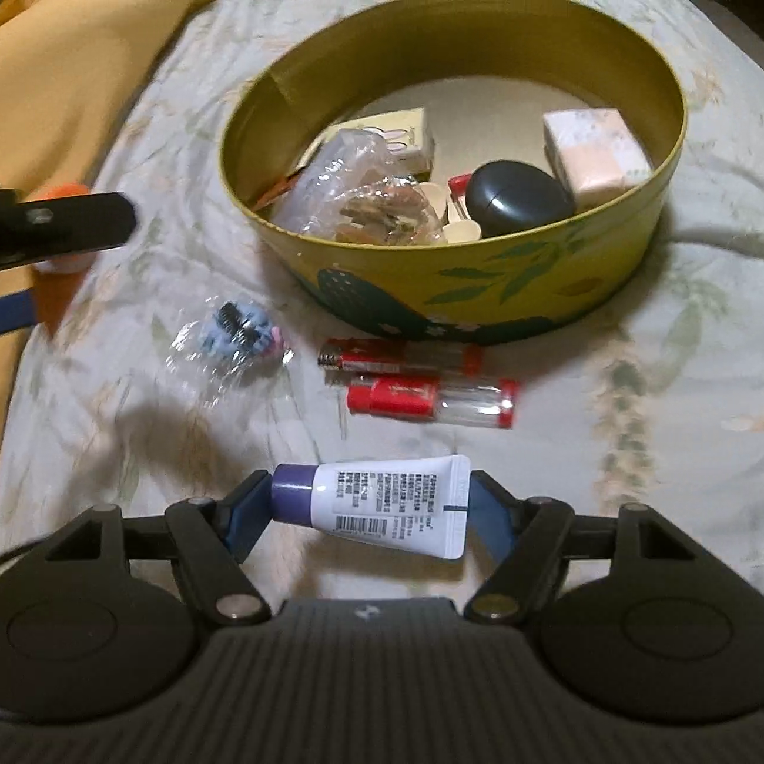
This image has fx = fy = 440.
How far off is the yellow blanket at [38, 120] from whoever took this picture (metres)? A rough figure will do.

0.33 metres

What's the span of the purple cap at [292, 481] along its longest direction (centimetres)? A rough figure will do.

2 centimetres

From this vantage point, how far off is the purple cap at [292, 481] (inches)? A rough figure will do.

5 inches

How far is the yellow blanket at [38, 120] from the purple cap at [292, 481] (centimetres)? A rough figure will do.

52 centimetres

